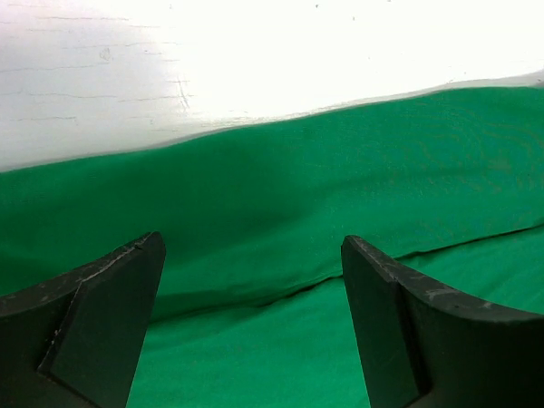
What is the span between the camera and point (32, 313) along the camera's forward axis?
0.225 feet

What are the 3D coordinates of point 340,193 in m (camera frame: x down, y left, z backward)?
(-0.005, -0.034, -0.180)

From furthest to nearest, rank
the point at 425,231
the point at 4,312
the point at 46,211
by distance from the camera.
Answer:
1. the point at 425,231
2. the point at 46,211
3. the point at 4,312

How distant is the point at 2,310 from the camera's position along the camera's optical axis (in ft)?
0.232

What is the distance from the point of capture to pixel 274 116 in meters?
0.166

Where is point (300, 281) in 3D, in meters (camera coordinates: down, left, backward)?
(0.042, -0.016, -0.195)

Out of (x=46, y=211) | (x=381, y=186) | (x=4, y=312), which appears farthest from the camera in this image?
(x=381, y=186)

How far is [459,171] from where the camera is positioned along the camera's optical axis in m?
0.201

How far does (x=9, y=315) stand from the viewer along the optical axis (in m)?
0.065

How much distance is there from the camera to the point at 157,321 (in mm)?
178

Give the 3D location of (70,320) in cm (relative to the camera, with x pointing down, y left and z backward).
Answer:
(2.7, 4.7, -8.1)

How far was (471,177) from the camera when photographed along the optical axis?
205mm

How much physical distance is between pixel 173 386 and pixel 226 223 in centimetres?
10.0

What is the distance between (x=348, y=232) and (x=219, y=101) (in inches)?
3.70

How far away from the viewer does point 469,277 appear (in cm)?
23.4

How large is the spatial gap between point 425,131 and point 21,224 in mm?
193

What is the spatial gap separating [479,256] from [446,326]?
0.194 m

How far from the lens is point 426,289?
0.088 m

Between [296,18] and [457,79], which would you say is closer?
[296,18]

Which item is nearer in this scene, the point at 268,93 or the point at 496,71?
the point at 268,93

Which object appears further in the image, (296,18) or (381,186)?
(381,186)

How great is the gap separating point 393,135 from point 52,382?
6.62 inches

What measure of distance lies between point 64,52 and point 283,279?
14.2 cm
